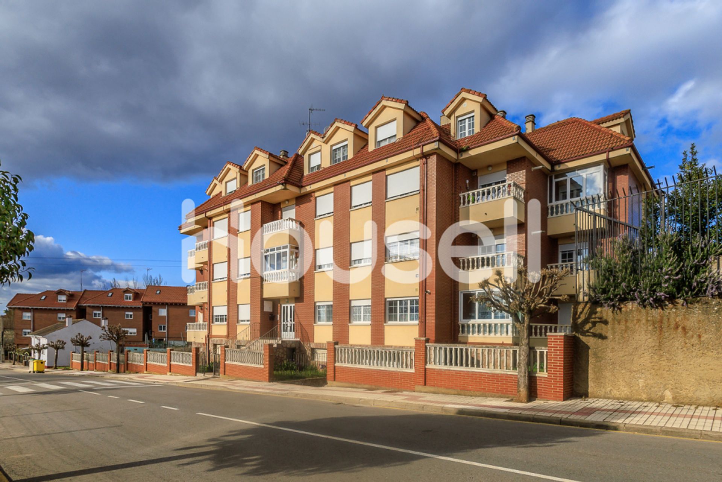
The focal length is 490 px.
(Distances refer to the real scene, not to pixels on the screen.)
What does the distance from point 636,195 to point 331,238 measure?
49.3ft

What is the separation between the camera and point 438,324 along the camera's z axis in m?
19.4

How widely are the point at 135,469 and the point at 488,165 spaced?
18.1 meters

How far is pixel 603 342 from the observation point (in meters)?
12.0

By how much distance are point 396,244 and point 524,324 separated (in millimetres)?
9534

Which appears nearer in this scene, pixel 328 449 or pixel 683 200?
pixel 328 449

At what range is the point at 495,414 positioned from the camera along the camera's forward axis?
11.0m

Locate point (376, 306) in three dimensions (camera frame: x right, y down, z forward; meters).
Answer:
(0.71, 2.92, 21.66)

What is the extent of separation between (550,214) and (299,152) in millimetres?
14070

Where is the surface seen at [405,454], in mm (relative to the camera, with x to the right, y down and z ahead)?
(679, 3278, 7473)

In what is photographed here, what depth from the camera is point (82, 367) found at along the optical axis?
39531 mm

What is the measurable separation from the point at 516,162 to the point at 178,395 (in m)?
15.9

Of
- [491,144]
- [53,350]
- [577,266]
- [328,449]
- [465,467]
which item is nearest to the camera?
[465,467]

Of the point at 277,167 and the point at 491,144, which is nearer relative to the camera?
the point at 491,144

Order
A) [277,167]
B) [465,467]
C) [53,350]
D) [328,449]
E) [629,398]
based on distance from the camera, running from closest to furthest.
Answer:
1. [465,467]
2. [328,449]
3. [629,398]
4. [277,167]
5. [53,350]

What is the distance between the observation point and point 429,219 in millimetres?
20172

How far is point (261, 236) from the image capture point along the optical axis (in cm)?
2781

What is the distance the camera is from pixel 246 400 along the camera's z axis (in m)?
14.9

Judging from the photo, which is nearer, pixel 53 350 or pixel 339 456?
pixel 339 456

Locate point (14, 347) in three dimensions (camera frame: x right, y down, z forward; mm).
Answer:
(-46435, 14311, 65125)

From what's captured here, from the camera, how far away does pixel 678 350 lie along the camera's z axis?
10.9 metres

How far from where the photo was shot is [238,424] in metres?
10.4

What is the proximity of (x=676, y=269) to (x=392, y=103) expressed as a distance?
15190 mm
